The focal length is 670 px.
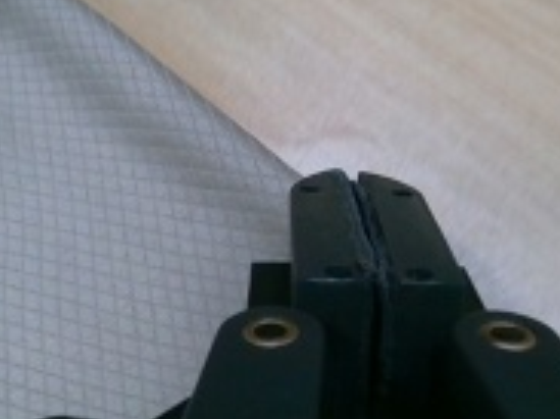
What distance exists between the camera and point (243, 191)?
0.374ft

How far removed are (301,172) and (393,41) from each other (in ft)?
0.127

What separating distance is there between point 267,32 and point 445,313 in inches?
3.57

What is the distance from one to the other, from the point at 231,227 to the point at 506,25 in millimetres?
76

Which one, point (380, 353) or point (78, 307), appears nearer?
point (380, 353)

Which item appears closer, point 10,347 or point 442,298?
point 442,298

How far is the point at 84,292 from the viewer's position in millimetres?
119

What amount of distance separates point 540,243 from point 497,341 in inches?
2.24

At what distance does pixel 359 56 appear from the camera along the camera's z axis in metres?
0.139

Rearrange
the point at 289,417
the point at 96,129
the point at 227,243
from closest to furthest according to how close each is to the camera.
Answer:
the point at 289,417, the point at 227,243, the point at 96,129

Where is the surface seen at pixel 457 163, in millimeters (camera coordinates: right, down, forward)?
(34, -9, 125)

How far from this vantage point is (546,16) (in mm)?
140

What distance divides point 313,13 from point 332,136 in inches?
1.27

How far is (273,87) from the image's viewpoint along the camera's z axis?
137 mm

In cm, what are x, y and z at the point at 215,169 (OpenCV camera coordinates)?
(-1.1, -0.7, 12.0)

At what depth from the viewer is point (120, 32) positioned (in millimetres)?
142

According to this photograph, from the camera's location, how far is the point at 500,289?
11.3cm

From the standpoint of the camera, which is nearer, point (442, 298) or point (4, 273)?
point (442, 298)

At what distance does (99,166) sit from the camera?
5.14 inches

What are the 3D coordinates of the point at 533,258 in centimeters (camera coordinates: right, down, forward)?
(4.5, 0.9, 11.6)

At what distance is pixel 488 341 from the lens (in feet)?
0.215

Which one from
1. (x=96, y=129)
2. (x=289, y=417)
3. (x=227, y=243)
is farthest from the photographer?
(x=96, y=129)

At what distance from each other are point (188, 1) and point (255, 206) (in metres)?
0.062
